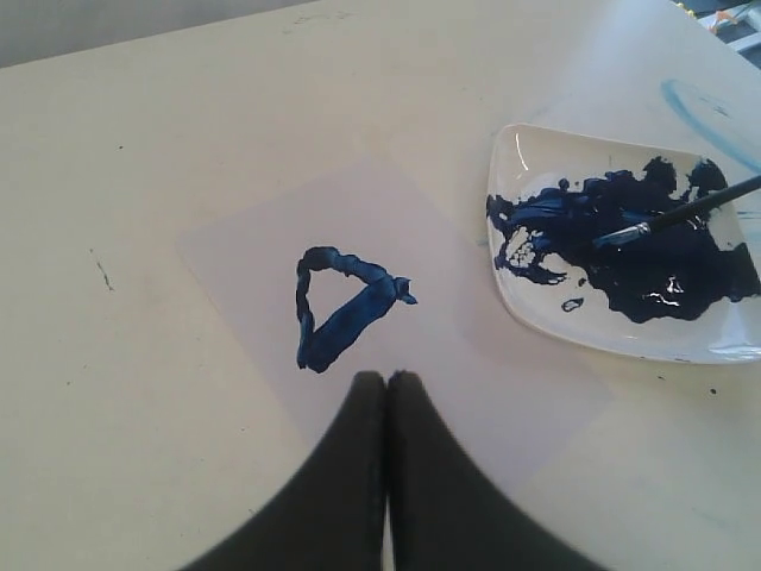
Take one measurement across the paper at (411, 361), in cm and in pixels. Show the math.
Actual size: about 29.2 cm
Edges: (269, 203), (520, 482)
Size in pixels = sqrt((520 - 269)^2 + (482 - 203)^2) = 375 px
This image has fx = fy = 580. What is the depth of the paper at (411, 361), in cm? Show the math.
Distance from the camera = focal length * actual size / size in pixels = 580 * 29.2 / 375 = 45.2 cm
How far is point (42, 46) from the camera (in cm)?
58.5
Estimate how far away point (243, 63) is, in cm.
60.2
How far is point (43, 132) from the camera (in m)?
0.51
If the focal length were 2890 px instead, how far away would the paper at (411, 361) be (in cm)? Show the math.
Distance from the camera = focal length * actual size / size in pixels = 2890 * 29.2 / 375 = 225.0 cm
